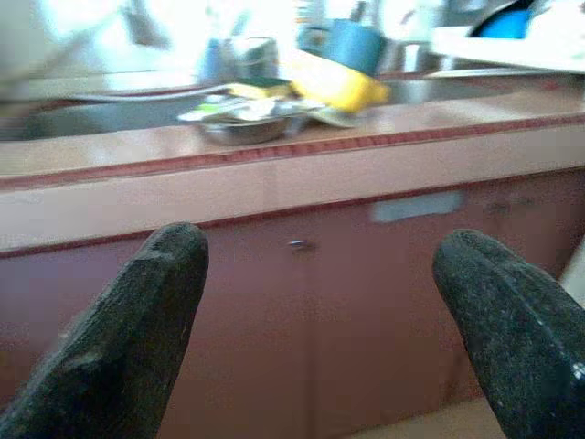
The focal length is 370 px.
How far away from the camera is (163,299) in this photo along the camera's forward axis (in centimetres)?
7.1

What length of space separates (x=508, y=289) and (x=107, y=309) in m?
0.074

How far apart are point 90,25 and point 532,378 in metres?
0.922

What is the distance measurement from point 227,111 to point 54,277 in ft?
0.969

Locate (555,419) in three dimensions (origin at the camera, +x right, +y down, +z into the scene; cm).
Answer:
(4.2, 3.3, 6.0)

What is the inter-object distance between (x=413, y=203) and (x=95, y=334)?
1.703 feet

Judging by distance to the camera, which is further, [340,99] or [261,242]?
[261,242]

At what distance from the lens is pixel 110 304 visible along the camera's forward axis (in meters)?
0.064

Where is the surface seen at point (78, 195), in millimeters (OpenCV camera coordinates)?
(-214, -22, 363)

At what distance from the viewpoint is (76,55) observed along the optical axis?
0.766m

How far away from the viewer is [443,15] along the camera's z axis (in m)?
0.881

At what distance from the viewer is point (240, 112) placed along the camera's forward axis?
1.477ft

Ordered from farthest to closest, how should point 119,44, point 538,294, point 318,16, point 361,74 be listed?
point 318,16 → point 119,44 → point 361,74 → point 538,294

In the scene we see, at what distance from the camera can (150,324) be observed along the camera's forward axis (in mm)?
66

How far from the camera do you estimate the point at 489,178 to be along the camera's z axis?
48.5cm

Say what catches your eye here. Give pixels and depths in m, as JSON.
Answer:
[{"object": "cabinet doors", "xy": [301, 301], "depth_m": 0.580}]

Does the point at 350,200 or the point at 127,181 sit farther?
the point at 350,200

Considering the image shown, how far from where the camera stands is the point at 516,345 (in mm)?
68
